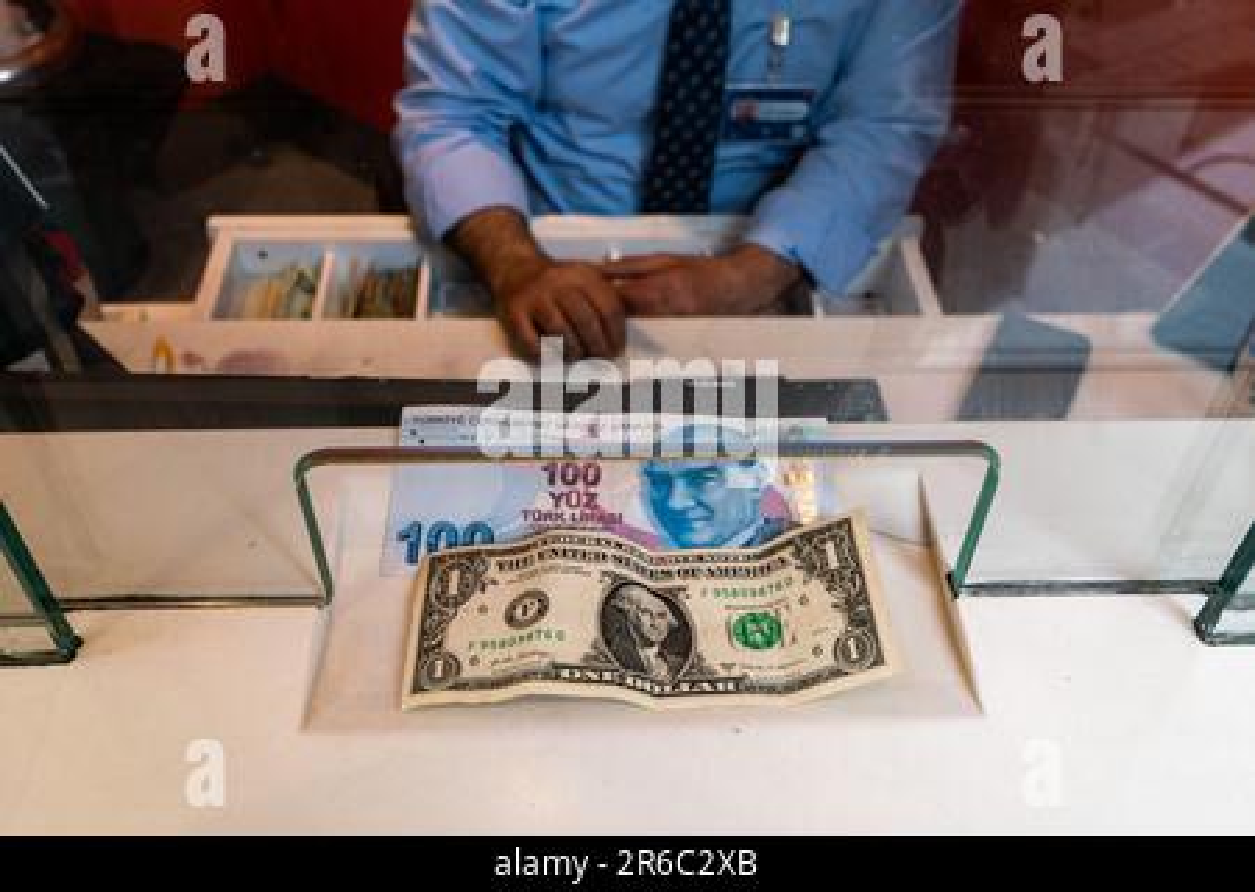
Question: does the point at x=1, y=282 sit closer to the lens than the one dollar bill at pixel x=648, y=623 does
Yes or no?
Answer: No.

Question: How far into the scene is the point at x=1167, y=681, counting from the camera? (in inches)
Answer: Around 20.6 in.

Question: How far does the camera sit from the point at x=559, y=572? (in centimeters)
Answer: Around 53.6 cm.

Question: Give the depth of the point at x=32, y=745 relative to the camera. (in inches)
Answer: Around 20.0 in.

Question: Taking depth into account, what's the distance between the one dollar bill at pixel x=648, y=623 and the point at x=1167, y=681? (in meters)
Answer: Around 0.165 m.

